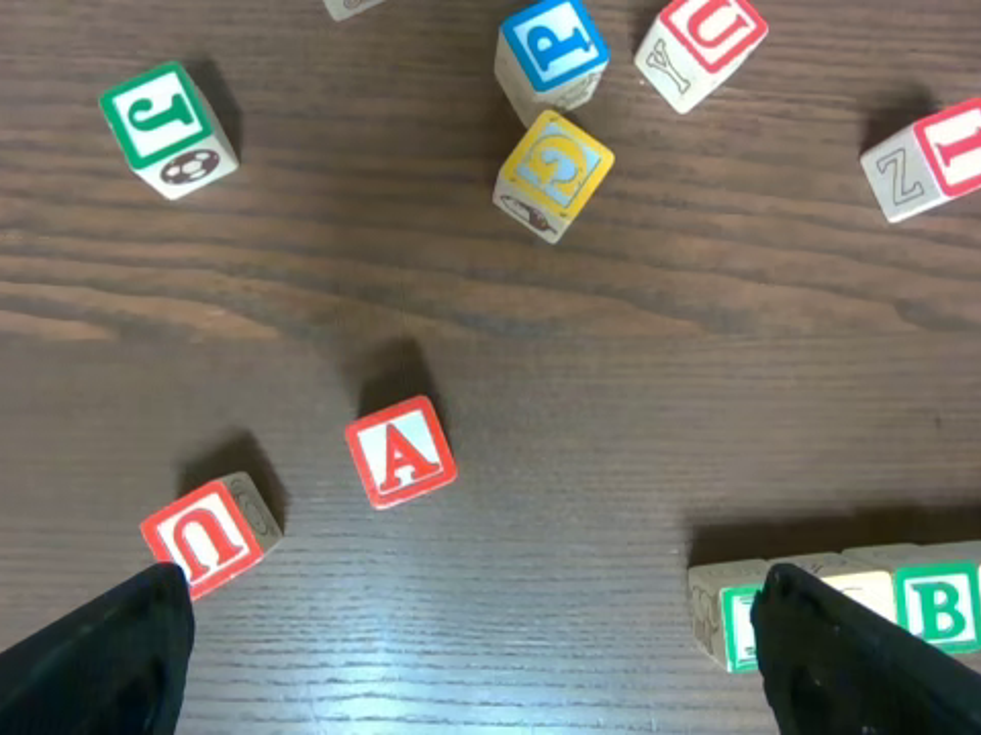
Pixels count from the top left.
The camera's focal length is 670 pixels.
Q: Hey, is the block within 0.05 m of your fingertips right now? Answer in JSON.
A: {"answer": false}
